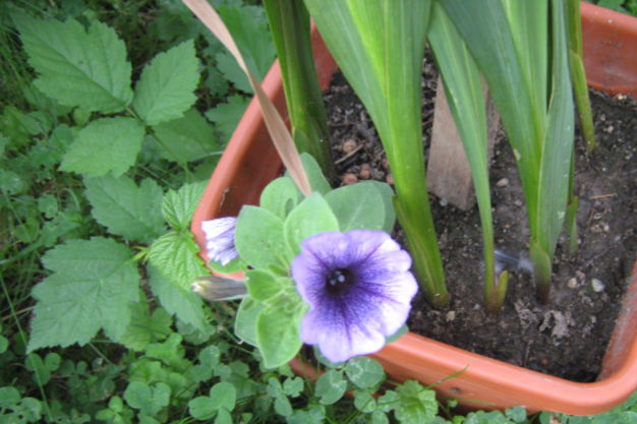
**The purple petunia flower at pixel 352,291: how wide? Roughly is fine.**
approximately 2 inches

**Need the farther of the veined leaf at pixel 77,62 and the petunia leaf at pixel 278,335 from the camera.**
the veined leaf

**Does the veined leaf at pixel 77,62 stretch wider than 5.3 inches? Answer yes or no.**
no

